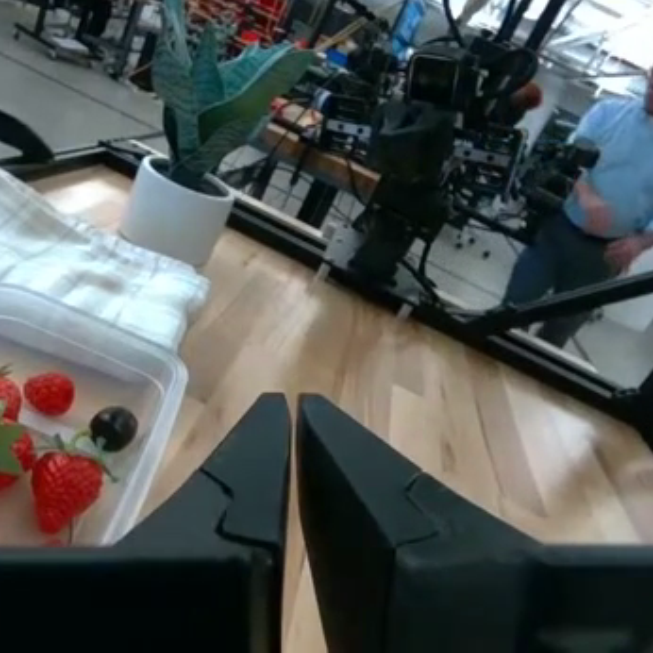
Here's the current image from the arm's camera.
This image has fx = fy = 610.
[request] Say whether the arm needs to shift left or right to align with the red strawberry seen at [46, 387]. Answer in a sentence.
[reply] The side of the gripper that the red strawberry seen at [46, 387] is on is the left.
[request] remaining fingertip advance to the red strawberry seen at [46, 387], in m? Answer in a sentence.
[reply] The remaining forward travel before the fingers are even with the red strawberry seen at [46, 387] is 0.205m.
